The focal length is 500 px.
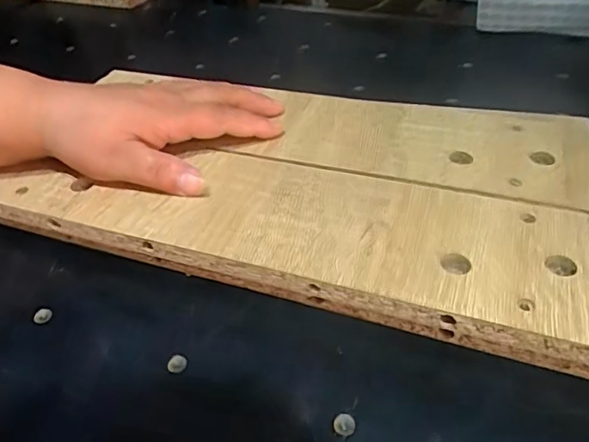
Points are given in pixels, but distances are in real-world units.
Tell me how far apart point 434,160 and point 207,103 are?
0.154m

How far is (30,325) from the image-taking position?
0.264 meters

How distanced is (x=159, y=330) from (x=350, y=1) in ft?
1.852

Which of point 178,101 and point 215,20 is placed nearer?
point 178,101

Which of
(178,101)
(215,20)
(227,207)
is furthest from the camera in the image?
(215,20)

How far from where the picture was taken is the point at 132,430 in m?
0.214

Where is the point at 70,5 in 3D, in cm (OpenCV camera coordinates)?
(-30.6, -29.3, 68.1)

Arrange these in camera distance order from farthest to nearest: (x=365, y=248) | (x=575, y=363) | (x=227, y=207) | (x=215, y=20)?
(x=215, y=20)
(x=227, y=207)
(x=365, y=248)
(x=575, y=363)

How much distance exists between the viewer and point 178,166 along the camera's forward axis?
0.291 metres

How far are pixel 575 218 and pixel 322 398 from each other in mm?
168

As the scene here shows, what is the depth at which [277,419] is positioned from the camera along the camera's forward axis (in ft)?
0.716

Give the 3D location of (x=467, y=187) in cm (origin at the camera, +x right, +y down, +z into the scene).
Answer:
(10.3, -2.0, 29.9)

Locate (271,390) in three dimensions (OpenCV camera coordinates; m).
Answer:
(-0.011, 0.078, 0.229)

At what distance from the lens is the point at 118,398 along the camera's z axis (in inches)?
8.92

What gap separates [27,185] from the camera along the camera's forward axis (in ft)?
1.027

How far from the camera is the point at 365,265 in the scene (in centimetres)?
25.1

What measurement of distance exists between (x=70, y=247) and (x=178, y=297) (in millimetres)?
85

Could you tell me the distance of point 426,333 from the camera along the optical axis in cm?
24.5

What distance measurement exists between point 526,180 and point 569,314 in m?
0.103

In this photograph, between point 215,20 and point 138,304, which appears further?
point 215,20

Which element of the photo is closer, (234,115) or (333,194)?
(333,194)

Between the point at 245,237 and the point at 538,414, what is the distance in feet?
0.527

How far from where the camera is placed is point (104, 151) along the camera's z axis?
11.48 inches
